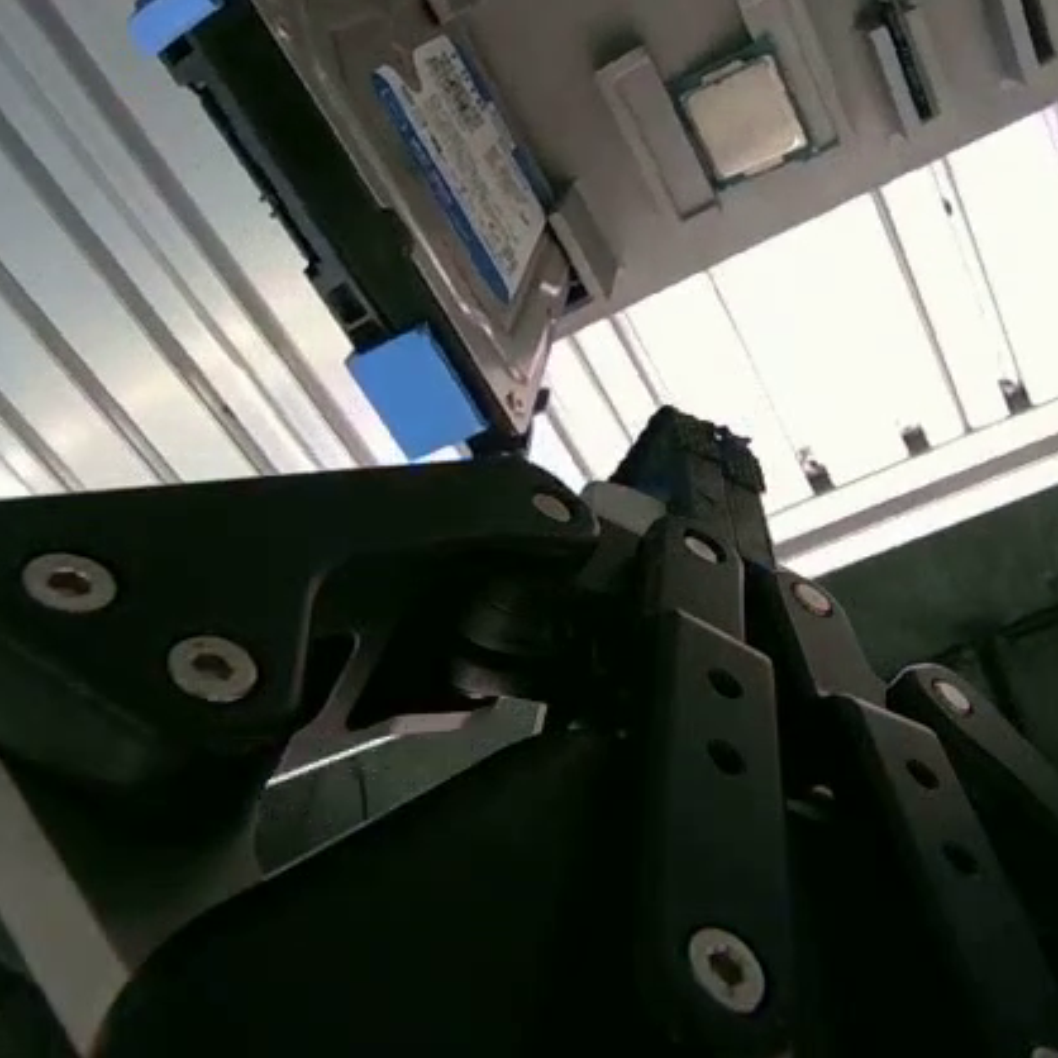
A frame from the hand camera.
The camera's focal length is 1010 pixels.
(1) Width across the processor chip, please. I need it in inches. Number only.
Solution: 1.2
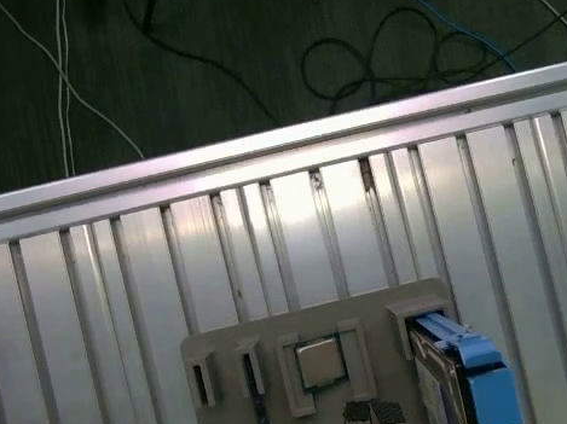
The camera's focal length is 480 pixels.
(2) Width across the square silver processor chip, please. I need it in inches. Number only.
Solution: 1.3
